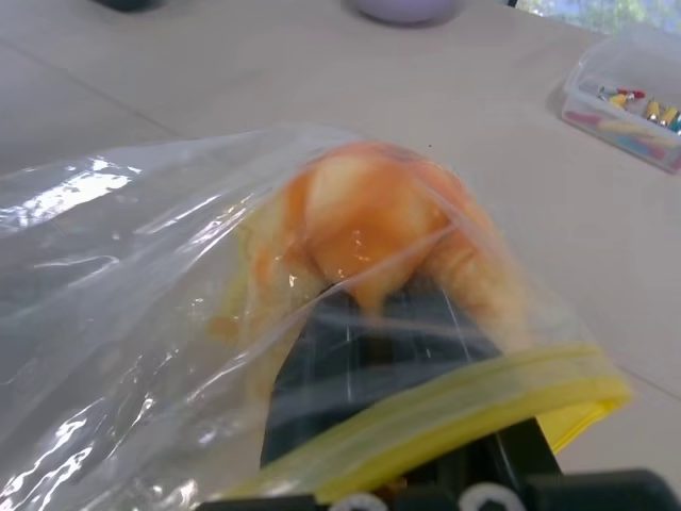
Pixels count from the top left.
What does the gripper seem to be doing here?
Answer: Handling food in a plastic bag
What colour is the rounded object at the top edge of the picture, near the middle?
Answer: Light purple
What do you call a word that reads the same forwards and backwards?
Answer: A palindrome
How far does the camera sit from point x=591, y=355?
Answer: Point x=591, y=355 sits about 10 centimeters away.
Can you tell if point x=277, y=399 is closer to the camera than point x=266, y=249? Reply YES or NO.
Answer: YES
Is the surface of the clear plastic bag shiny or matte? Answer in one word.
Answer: Shiny
